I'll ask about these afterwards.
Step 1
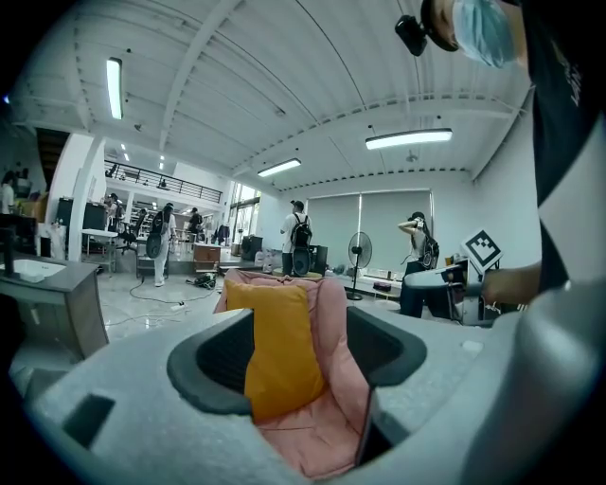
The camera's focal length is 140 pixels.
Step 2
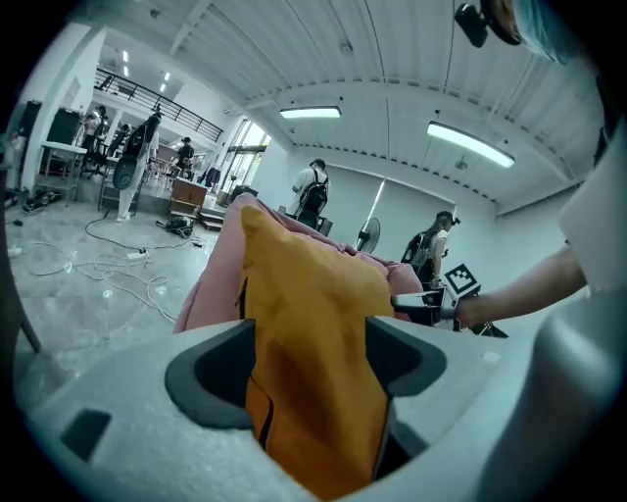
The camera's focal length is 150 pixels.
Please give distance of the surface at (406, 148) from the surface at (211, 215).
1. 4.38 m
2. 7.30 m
1
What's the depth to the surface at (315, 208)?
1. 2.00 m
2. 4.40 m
1
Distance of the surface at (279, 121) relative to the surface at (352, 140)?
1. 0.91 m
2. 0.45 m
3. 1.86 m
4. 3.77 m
3
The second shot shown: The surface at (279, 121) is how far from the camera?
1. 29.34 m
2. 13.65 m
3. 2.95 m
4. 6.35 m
3
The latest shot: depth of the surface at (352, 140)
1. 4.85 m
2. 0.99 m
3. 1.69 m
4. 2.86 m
4
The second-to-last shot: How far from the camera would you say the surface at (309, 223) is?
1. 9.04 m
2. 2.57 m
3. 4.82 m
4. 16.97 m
2
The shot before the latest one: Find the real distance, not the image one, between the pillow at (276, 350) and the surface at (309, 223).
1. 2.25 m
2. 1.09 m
1
